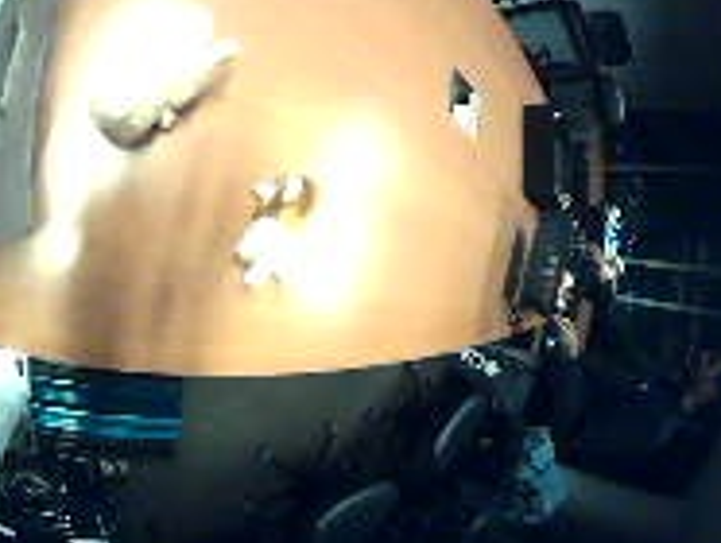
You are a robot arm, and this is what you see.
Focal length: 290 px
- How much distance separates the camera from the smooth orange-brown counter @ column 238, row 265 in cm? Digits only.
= 38.2
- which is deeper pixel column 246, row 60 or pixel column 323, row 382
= pixel column 323, row 382
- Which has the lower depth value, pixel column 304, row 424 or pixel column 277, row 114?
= pixel column 277, row 114
